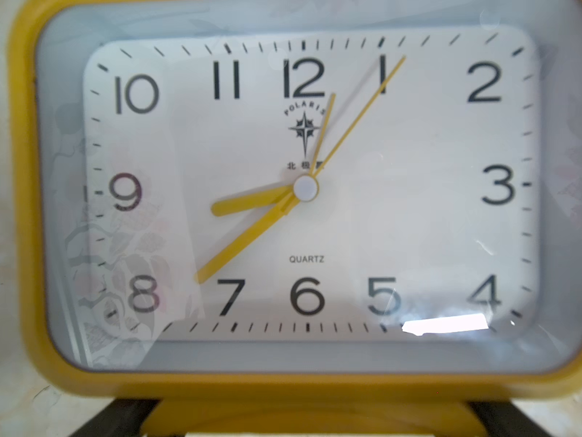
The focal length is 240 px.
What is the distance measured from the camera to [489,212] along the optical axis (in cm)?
6.7

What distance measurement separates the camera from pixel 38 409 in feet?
0.455

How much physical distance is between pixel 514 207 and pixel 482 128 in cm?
2.3

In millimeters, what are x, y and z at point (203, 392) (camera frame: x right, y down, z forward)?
(-22, 41, 65)

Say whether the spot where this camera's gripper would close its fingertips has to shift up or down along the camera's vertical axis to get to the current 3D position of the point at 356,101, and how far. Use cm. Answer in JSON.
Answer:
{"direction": "up", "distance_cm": 8.0}

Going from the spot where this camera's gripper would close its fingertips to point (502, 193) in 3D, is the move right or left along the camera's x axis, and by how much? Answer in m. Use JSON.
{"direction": "right", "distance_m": 0.055}

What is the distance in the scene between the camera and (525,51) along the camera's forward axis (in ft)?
0.205

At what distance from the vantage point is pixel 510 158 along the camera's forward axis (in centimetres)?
6.5

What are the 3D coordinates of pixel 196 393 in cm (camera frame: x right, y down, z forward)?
(-2.4, 4.1, 6.5)

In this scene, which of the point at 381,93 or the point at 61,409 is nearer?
the point at 381,93

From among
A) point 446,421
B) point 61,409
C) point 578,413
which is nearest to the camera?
point 446,421

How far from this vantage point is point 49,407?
0.138 metres

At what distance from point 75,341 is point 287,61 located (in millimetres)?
93

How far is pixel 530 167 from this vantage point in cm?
6.5

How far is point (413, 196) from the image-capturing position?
2.78 inches

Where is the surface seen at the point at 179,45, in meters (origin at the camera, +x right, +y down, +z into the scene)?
(-0.033, -0.049, 0.074)

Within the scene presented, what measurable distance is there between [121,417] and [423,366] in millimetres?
78

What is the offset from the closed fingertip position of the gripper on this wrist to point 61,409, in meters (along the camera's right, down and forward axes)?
(-0.124, 0.045, 0.040)

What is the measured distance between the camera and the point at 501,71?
0.210ft

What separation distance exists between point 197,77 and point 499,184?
0.094 m

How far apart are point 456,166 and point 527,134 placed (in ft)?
0.068

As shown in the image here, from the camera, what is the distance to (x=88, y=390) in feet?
0.228

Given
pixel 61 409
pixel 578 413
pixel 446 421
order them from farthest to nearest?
pixel 61 409, pixel 578 413, pixel 446 421

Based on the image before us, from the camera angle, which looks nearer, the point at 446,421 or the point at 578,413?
the point at 446,421

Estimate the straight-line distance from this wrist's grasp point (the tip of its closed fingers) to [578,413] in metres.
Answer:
0.130

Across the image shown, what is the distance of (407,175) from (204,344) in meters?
0.071

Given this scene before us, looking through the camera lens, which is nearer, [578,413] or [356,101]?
[356,101]
